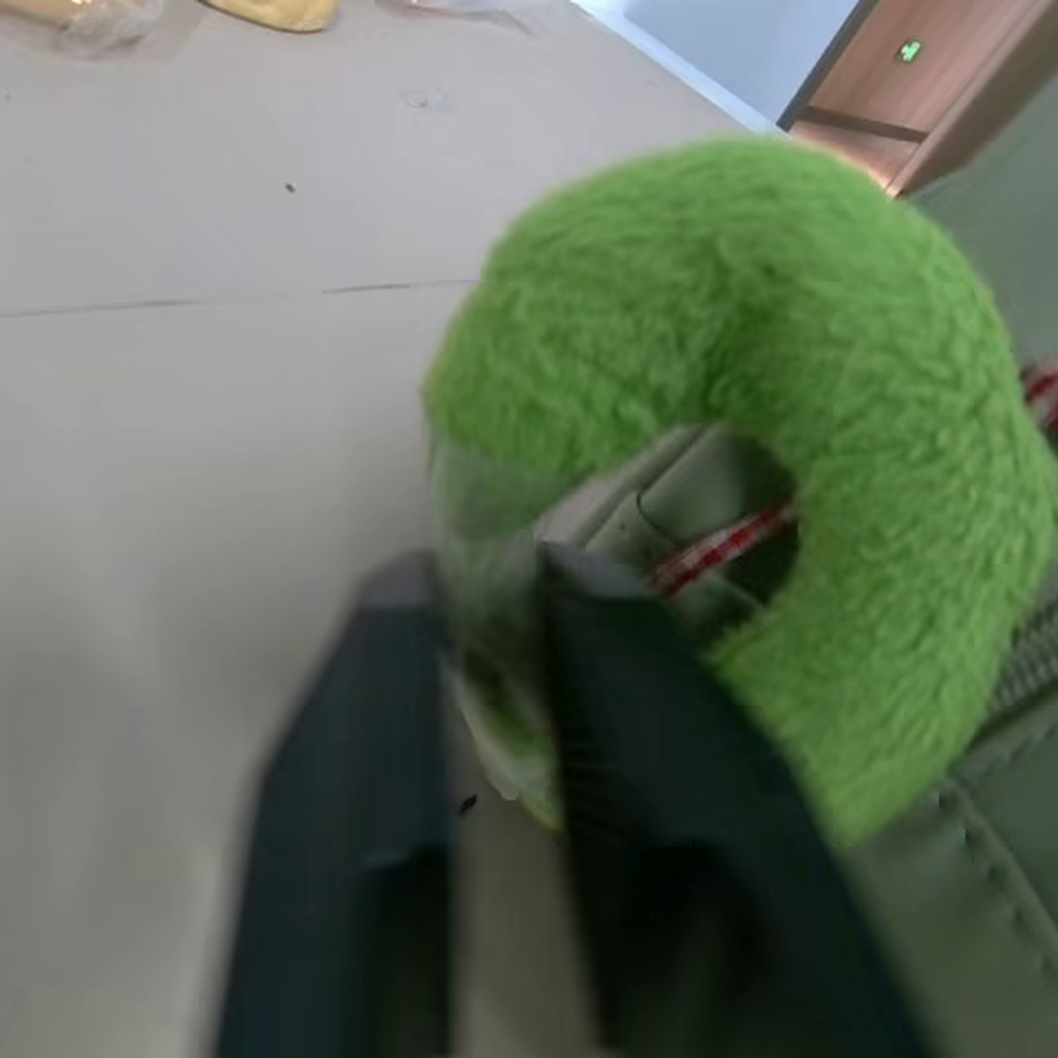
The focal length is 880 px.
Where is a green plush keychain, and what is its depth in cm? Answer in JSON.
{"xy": [741, 285], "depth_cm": 7.7}
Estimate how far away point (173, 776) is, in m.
0.144
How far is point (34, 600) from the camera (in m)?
0.157
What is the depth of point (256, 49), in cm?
39.3
